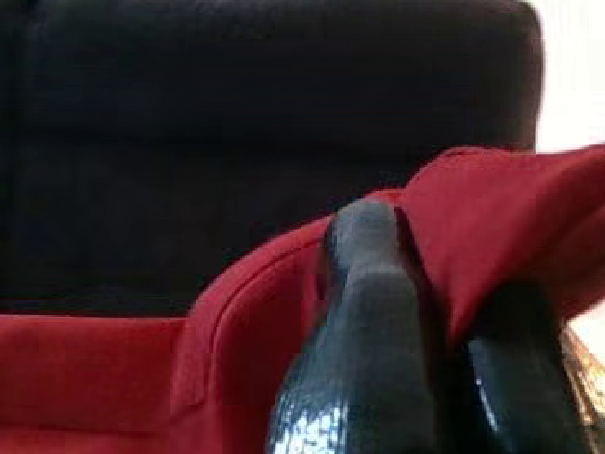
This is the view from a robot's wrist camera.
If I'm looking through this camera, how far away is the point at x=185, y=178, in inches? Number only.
32.8
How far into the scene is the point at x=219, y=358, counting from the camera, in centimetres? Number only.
9.9
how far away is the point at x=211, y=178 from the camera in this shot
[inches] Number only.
32.6
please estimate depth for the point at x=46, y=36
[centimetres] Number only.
84.2
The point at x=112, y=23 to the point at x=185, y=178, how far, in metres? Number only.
0.214
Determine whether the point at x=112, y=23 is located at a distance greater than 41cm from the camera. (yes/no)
Yes.
